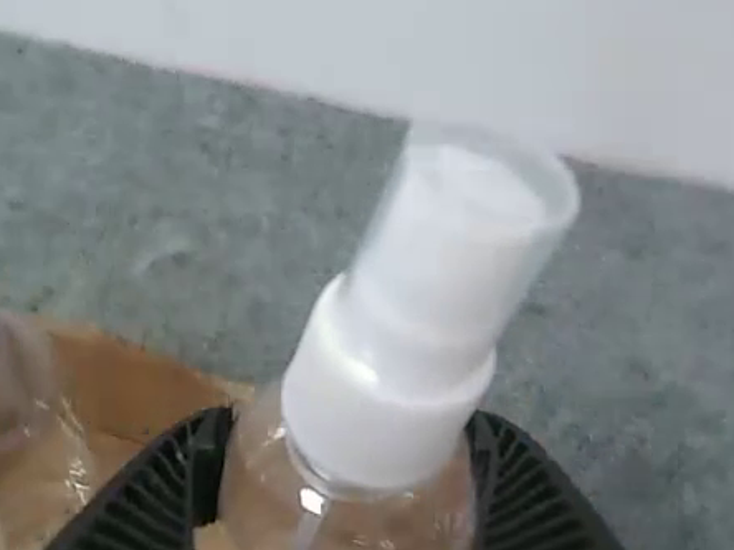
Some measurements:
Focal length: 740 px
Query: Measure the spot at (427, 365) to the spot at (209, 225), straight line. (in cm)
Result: 24.1
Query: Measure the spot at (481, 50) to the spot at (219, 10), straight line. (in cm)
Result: 13.2
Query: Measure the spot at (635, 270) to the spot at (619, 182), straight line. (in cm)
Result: 6.1
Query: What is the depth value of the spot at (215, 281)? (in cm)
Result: 30.8
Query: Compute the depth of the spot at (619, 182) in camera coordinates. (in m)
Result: 0.384
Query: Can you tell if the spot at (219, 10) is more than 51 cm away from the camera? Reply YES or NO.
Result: NO
